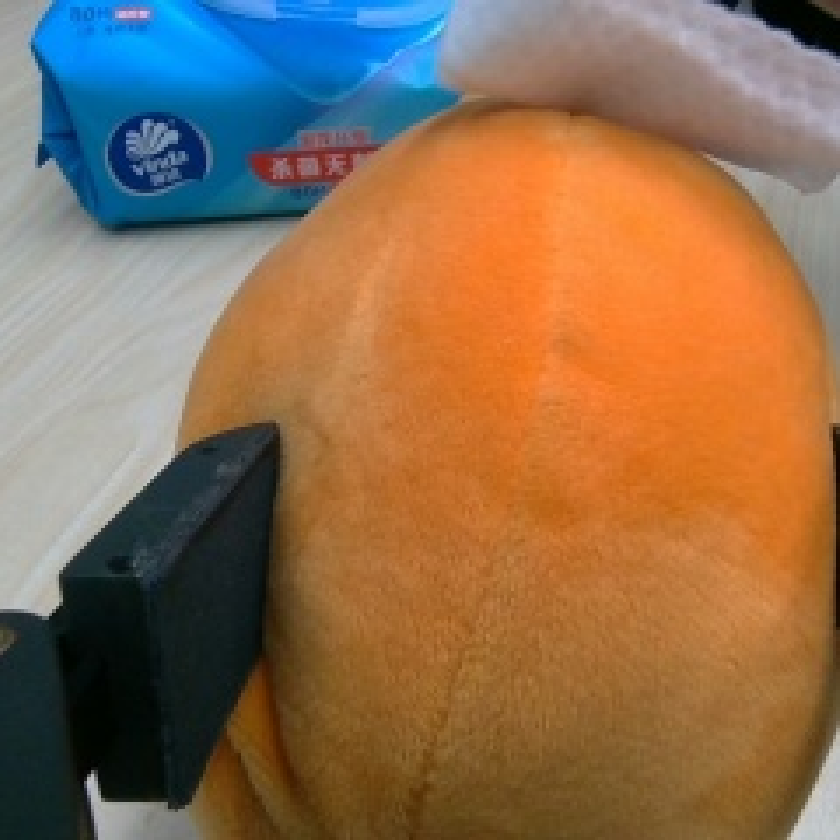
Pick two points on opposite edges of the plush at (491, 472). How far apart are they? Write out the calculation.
Physical size: about 6.2 cm
Opposite edges: (282, 479), (832, 462)
Apparent size = sqrt((832 - 282)^2 + (479 - 462)^2) = 550 px
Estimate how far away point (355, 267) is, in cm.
8.6
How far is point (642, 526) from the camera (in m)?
0.074
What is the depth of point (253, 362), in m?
0.092
